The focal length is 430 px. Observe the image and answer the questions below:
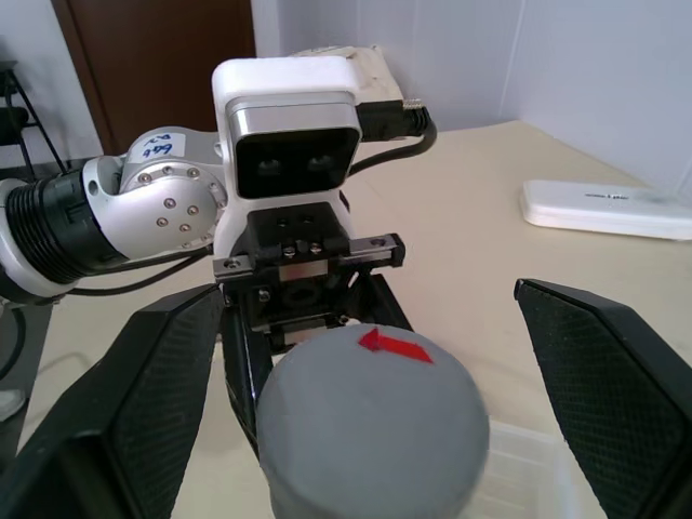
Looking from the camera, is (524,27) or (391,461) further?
(524,27)

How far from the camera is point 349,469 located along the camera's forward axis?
7.1 centimetres

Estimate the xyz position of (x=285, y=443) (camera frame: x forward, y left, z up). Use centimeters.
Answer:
(7.8, 1.1, -3.5)

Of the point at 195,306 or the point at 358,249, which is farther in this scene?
the point at 358,249

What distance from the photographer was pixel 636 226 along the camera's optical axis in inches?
20.50

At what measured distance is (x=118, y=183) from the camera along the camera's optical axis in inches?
8.92

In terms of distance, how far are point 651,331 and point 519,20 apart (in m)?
0.903

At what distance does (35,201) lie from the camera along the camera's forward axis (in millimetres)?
216

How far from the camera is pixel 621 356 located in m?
0.066

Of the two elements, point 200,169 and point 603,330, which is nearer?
point 603,330

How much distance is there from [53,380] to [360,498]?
37.1 cm

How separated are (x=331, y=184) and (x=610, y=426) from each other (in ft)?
0.389

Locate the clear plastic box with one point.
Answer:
(533,463)

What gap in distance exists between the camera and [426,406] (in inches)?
3.24

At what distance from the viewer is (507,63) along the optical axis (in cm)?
84.7

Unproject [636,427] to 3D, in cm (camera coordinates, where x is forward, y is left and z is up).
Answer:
(6.3, -4.4, -2.6)

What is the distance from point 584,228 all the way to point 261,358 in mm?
511

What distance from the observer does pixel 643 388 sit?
0.203ft
